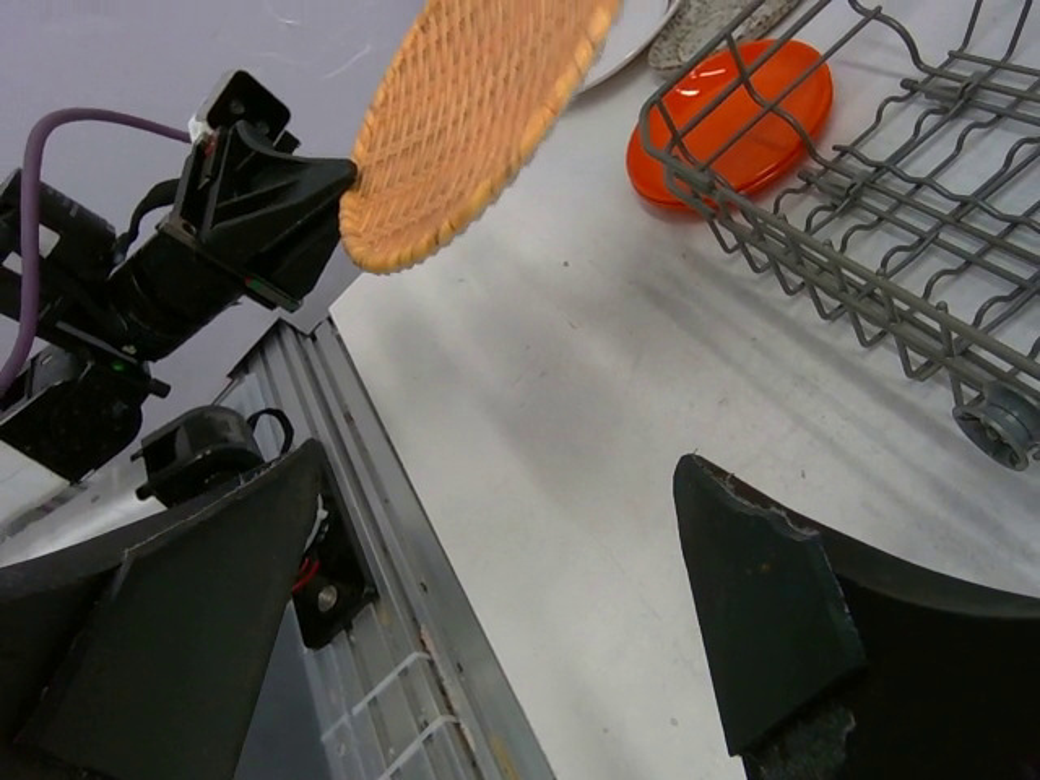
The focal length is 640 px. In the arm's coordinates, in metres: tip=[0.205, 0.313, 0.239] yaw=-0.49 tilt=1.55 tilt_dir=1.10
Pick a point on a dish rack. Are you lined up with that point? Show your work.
Dish rack: at (904, 228)
Going straight down, the gripper lands at: (768, 680)
Error right in the picture ~ 0.133 m
Error up in the picture ~ 0.220 m
Picture right, in the arm's axes = (cos(yaw), sin(yaw)) = (cos(-0.49), sin(-0.49)) = (0.882, -0.471)
Picture up, in the arm's axes = (-sin(yaw), cos(yaw)) = (0.471, 0.882)
Move = error right * picture right + error up * picture up = 0.133 * (0.882, -0.471) + 0.220 * (0.471, 0.882) = (0.221, 0.131) m
Goal = tip + move = (0.205, 0.313) + (0.221, 0.131) = (0.426, 0.444) m
Distance to move = sqrt(0.221**2 + 0.131**2) = 0.257 m
Lined up (within 0.02 m)? 0.257 >= 0.02, so no
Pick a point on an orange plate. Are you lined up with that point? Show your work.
Orange plate: at (767, 150)
Going straight down, the gripper lands at: (768, 680)
Error right in the picture ~ 0.083 m
Error up in the picture ~ 0.316 m
Picture right, in the arm's axes = (cos(yaw), sin(yaw)) = (cos(-0.49), sin(-0.49)) = (0.882, -0.471)
Picture up, in the arm's axes = (-sin(yaw), cos(yaw)) = (0.471, 0.882)
Move = error right * picture right + error up * picture up = 0.083 * (0.882, -0.471) + 0.316 * (0.471, 0.882) = (0.222, 0.240) m
Goal = tip + move = (0.205, 0.313) + (0.222, 0.240) = (0.427, 0.553) m
Distance to move = sqrt(0.222**2 + 0.240**2) = 0.327 m
Lined up (within 0.02 m)? 0.327 >= 0.02, so no
